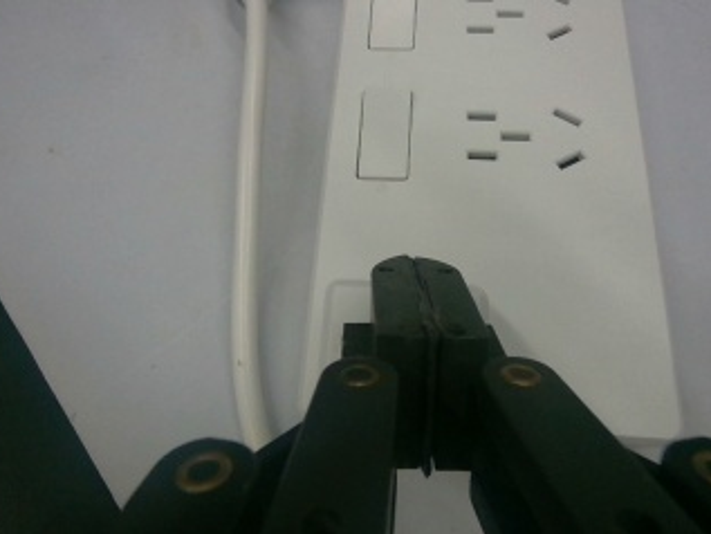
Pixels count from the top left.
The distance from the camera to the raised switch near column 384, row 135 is 5 in.
